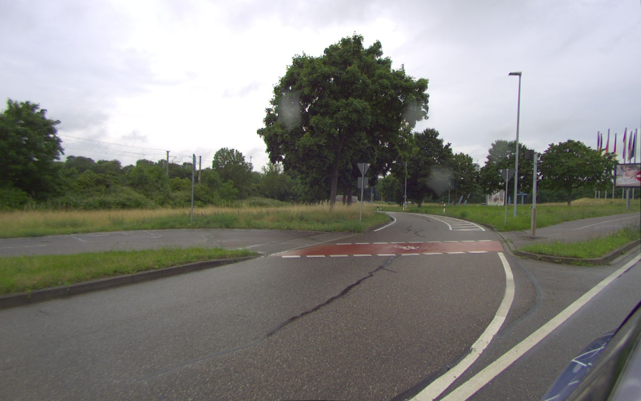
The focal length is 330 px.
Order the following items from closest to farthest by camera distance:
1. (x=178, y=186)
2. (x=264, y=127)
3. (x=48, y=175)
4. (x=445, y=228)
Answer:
(x=445, y=228) → (x=264, y=127) → (x=48, y=175) → (x=178, y=186)

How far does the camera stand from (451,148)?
63878mm

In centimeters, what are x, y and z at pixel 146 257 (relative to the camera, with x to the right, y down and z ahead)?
(-376, 130, 733)

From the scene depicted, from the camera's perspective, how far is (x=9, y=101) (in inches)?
1324

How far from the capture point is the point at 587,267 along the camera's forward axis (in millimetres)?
7221

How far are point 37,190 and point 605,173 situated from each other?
280 ft

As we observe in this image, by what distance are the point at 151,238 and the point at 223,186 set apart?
58.6 metres

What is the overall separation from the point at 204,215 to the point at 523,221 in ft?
54.9

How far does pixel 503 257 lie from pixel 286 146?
1348 centimetres

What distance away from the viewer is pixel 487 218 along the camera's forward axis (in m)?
21.7

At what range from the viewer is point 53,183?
126 ft

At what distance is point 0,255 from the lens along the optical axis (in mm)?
7130

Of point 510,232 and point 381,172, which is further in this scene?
point 381,172

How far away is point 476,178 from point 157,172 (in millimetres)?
66246

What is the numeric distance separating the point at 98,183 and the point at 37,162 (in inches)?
357

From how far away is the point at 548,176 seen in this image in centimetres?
6490

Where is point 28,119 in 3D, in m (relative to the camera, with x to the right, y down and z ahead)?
(-28.71, -7.36, 33.05)

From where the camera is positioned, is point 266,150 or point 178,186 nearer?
point 266,150

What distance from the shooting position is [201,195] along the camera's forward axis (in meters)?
60.4

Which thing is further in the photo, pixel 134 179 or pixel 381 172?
pixel 134 179

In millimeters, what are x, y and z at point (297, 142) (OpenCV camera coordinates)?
(-1042, -2882, 18459)

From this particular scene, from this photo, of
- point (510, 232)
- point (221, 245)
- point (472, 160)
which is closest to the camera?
point (221, 245)

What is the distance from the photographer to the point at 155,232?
12.1 meters
